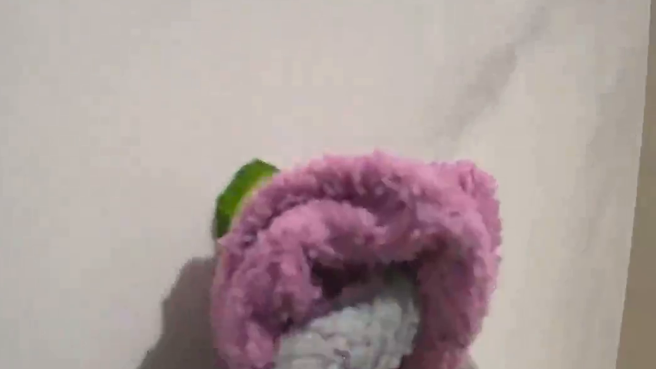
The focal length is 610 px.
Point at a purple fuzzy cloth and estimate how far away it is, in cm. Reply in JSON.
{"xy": [316, 237], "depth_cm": 10.3}
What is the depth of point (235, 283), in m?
0.102
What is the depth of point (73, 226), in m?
0.095
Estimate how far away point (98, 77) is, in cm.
9.6
